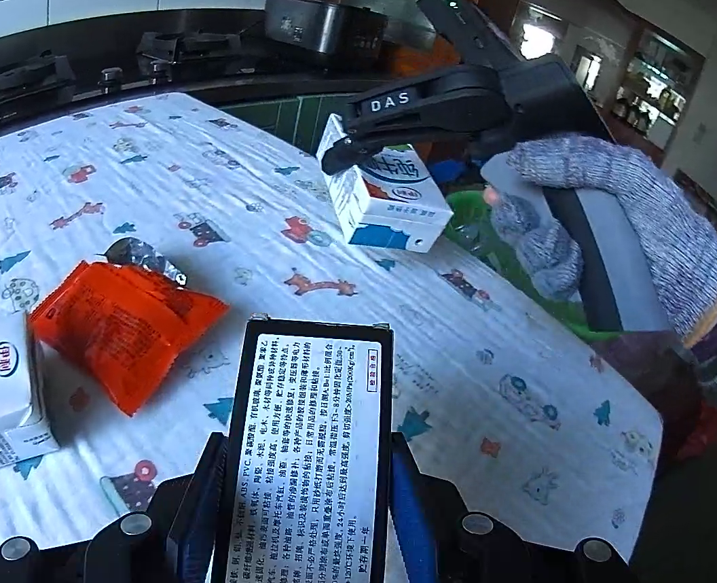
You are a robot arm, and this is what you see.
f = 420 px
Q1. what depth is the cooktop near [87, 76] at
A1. I'd say 0.675m.

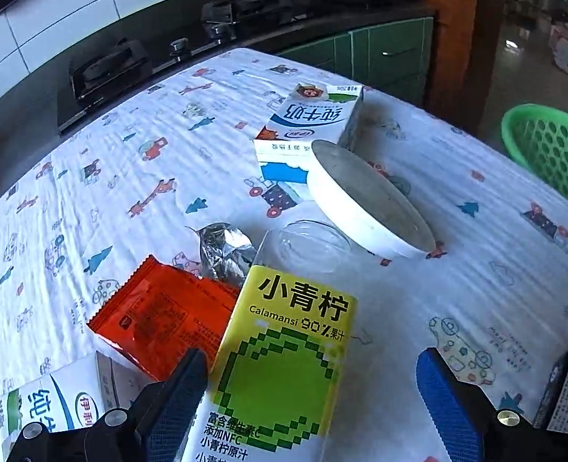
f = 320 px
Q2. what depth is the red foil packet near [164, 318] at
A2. I'd say 0.166m.

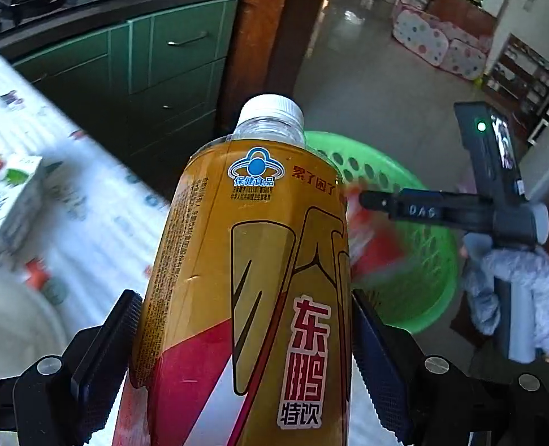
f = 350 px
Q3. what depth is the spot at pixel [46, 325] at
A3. I'd say 0.187m.

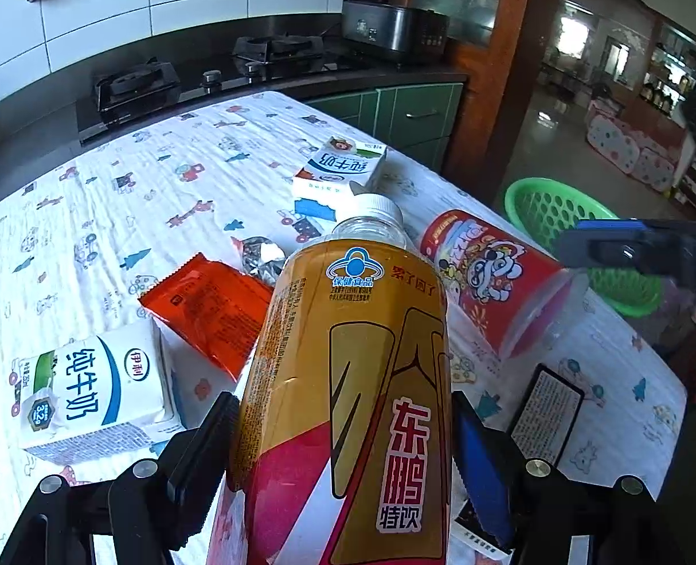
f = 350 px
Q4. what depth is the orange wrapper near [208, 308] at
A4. I'd say 0.219m.

